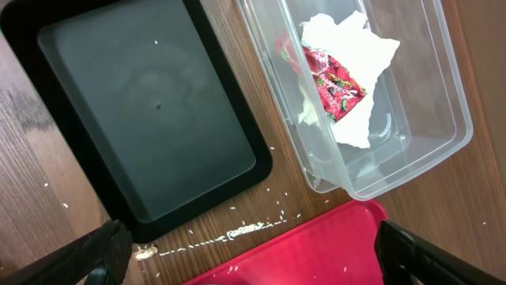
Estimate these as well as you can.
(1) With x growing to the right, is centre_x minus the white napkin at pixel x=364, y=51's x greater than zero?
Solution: no
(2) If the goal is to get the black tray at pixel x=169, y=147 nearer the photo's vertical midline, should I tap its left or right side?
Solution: left
